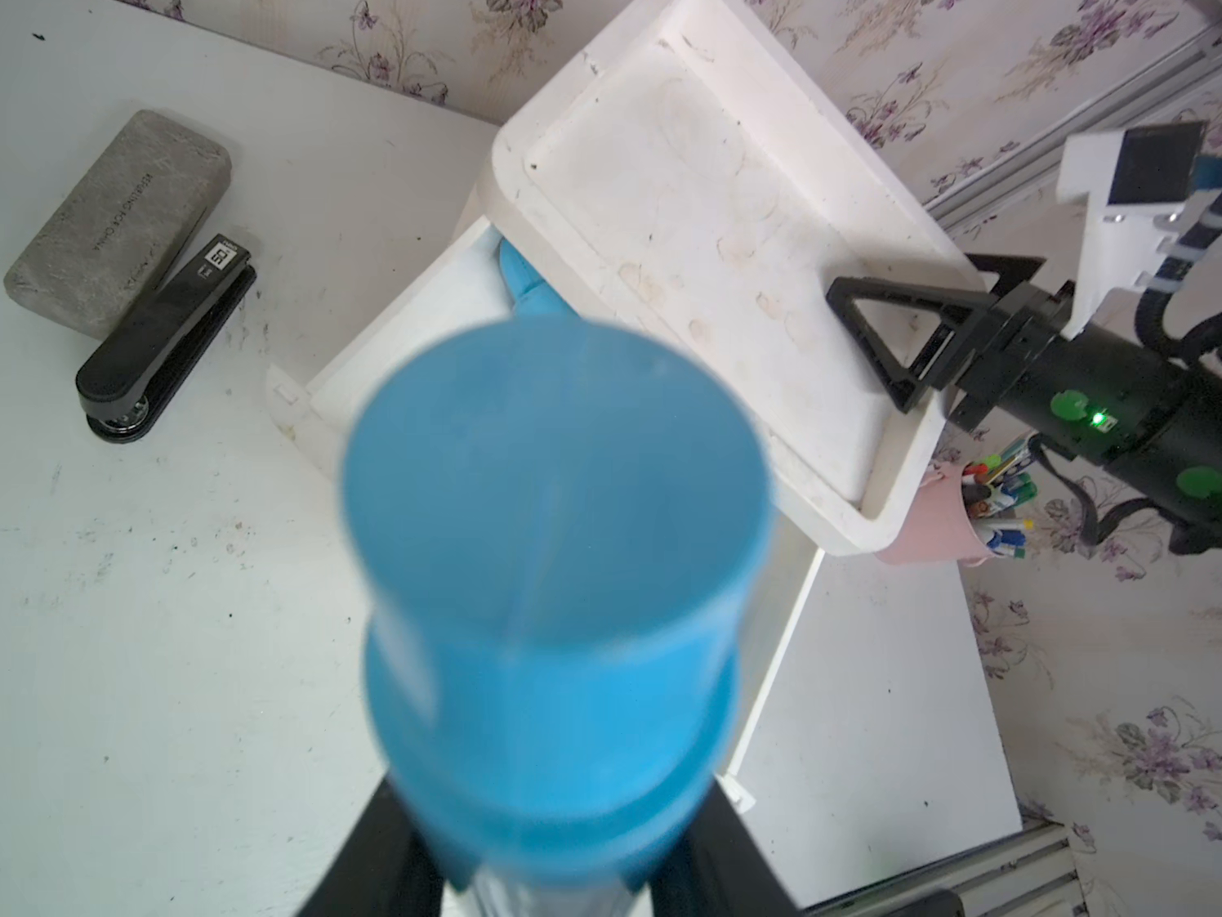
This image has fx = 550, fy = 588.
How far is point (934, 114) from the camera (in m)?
0.637
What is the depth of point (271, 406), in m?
0.206
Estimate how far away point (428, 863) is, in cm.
7.3
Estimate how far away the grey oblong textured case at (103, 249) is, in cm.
37.1
